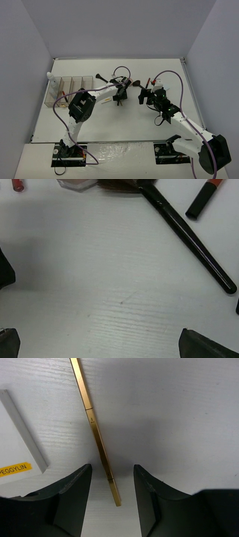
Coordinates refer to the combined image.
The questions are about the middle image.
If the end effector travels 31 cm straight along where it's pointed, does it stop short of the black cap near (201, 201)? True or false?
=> false
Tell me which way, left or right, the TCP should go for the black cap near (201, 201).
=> right
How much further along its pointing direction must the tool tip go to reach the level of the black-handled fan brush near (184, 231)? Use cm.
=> ~14 cm
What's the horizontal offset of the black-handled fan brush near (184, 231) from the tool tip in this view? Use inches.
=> 3 in right
